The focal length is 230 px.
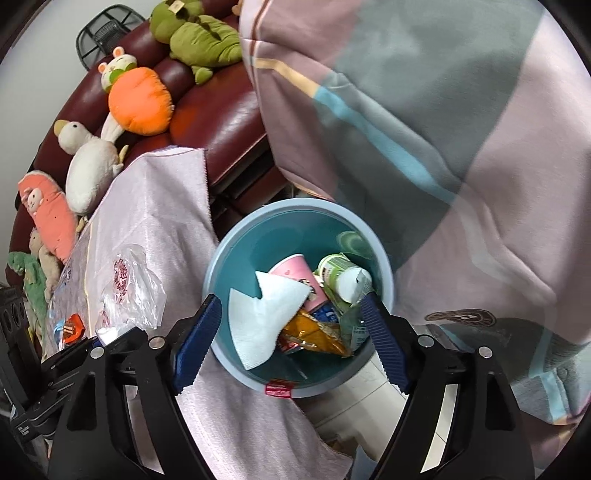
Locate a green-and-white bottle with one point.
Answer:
(341, 275)

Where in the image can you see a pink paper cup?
[296, 275]

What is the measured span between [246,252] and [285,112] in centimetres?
20.7

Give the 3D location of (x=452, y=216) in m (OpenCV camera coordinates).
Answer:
(0.098, -0.013, 0.114)

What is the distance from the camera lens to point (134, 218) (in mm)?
324

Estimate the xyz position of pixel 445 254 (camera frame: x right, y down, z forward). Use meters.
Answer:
(0.106, 0.011, 0.131)

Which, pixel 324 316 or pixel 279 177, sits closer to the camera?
pixel 324 316

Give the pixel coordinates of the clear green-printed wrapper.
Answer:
(354, 325)

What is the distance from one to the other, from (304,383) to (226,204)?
0.53 metres

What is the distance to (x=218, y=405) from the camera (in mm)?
183

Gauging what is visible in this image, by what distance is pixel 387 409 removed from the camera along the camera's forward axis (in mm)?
454

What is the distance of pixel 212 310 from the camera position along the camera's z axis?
10.2 centimetres

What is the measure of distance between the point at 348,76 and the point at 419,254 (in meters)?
0.16

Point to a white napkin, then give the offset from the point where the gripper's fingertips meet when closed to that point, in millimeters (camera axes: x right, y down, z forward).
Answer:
(258, 321), offset (-45, 72, 151)

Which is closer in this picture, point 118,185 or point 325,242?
point 325,242

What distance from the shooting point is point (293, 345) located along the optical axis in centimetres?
31.1

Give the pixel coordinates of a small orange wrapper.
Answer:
[71,326]

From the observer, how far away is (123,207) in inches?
14.22

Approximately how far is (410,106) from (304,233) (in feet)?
0.83

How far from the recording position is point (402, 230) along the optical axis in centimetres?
19.7

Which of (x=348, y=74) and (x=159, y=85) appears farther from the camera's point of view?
(x=159, y=85)

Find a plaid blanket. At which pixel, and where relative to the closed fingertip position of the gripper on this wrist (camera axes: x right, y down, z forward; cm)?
(461,129), offset (7.9, -8.8, -5.3)

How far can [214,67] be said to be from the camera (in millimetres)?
585
